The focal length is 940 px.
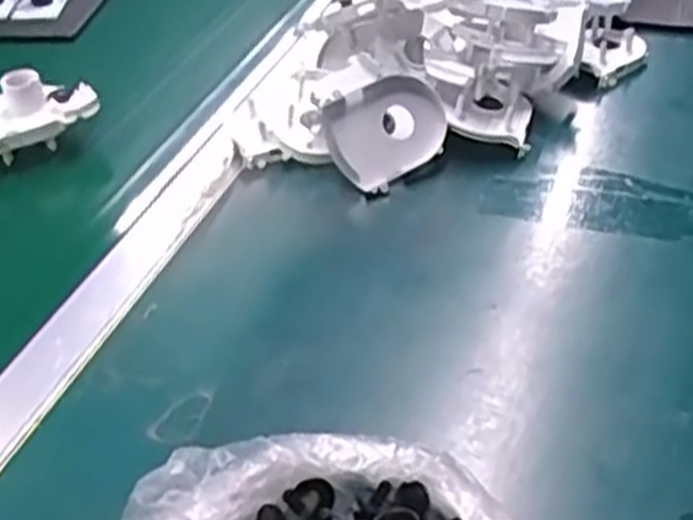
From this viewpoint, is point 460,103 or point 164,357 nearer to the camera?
point 164,357

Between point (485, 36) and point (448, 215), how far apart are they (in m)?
0.152

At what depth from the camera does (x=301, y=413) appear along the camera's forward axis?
1.612 feet

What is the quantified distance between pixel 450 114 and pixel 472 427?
261 mm

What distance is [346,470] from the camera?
432mm

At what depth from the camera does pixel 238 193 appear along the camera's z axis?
2.161 feet

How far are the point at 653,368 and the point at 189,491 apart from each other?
0.250 m

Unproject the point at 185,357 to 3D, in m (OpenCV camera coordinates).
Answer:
(-0.088, 0.054, 0.523)

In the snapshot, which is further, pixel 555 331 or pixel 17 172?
pixel 17 172

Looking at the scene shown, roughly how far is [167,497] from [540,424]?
18.8 centimetres

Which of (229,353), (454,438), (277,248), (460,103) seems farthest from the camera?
(460,103)

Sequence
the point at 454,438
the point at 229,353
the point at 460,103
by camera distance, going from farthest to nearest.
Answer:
the point at 460,103 > the point at 229,353 > the point at 454,438

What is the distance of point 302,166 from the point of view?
2.145 feet

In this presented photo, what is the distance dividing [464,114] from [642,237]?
159 millimetres

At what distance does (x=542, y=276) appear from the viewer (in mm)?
560

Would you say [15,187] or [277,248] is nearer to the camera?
[277,248]

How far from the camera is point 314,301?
0.545 meters

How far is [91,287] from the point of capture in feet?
1.947

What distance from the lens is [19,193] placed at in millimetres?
728

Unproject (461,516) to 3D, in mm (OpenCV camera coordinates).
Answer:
(51, 113, 413)

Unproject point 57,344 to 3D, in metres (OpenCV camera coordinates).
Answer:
(-0.163, 0.047, 0.540)

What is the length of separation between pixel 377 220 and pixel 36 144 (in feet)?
0.880

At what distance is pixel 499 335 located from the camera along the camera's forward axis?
1.716 ft
